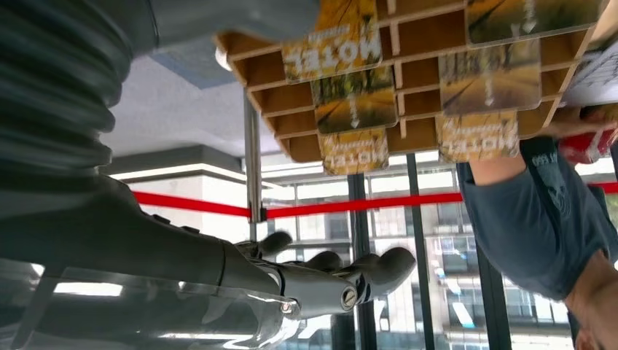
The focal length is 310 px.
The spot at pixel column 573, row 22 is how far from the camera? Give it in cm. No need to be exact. 16 cm
